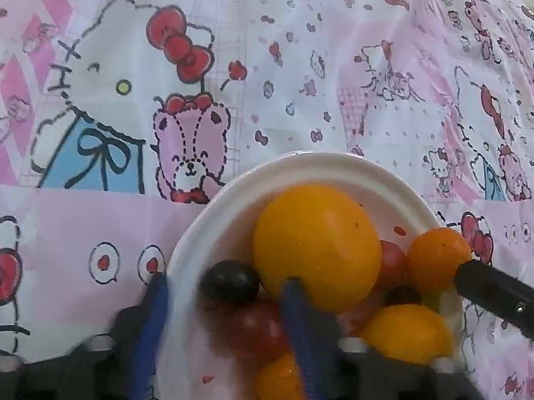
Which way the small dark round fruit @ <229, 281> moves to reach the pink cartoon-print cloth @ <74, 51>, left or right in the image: left.
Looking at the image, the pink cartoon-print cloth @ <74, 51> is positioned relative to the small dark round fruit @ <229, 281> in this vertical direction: up.
